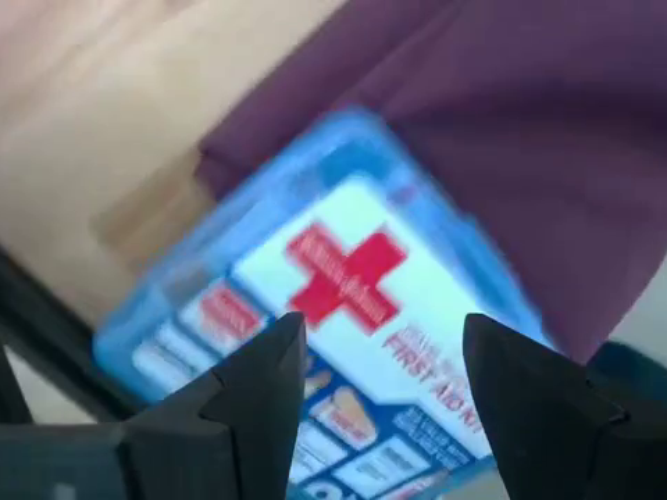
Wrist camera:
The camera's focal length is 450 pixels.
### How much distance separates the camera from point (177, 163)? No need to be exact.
Approximately 0.20 metres.

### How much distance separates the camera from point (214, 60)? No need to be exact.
Approximately 0.20 metres.

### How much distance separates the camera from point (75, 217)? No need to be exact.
Approximately 0.19 metres.

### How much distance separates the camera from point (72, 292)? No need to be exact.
Approximately 0.20 metres.

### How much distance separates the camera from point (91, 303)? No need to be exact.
Approximately 0.20 metres.

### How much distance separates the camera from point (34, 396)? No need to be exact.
Approximately 0.18 metres.

